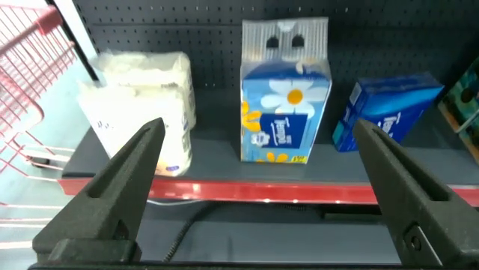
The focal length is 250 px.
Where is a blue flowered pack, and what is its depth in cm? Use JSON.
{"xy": [285, 66], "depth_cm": 37.4}
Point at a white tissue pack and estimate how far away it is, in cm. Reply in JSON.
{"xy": [118, 107], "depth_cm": 38.7}
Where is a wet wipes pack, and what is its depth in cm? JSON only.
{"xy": [390, 100], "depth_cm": 43.6}
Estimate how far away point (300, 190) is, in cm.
48.0
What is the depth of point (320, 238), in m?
0.808
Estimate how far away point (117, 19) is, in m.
0.548
